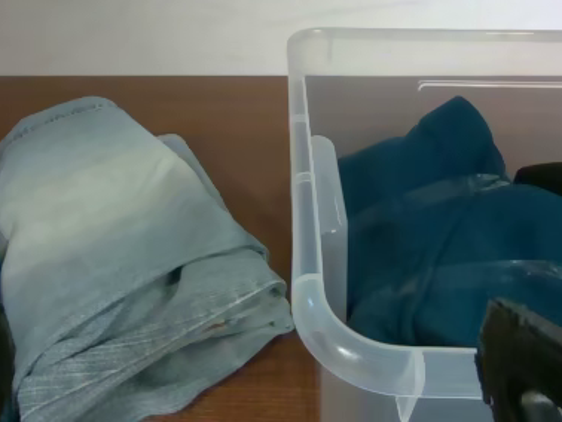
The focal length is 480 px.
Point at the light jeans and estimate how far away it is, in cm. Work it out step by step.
Position in the image: (144, 289)
Edge pixels: (2, 273), (255, 239)
Size in pixels = sqrt((255 - 2)^2 + (273 - 239)^2) = 255 px
Physical size ≈ 15.1 cm
Depth = focal length * physical size / size in pixels = 480 * 15.1 / 255 = 28.4 cm
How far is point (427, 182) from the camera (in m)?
0.296
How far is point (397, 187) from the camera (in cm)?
30.2
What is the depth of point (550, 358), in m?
0.073
